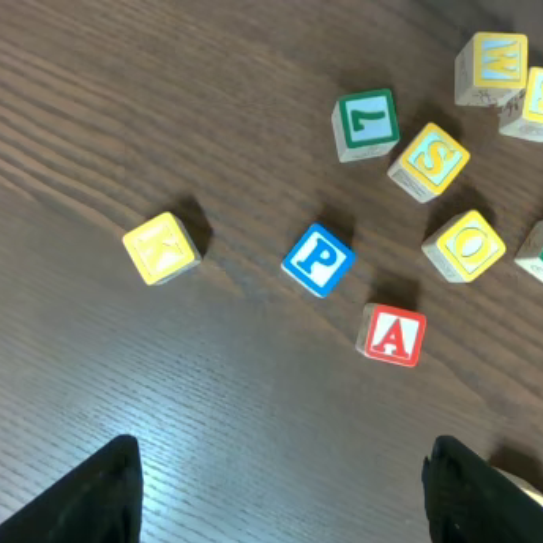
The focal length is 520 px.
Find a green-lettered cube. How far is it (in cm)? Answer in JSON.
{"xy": [365, 125], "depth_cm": 27.8}
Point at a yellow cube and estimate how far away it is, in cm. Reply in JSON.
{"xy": [431, 160], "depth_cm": 27.9}
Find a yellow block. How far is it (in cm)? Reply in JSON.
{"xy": [471, 245], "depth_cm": 27.9}
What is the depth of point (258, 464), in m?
0.307
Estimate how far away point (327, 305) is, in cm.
30.8
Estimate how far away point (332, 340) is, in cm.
30.8
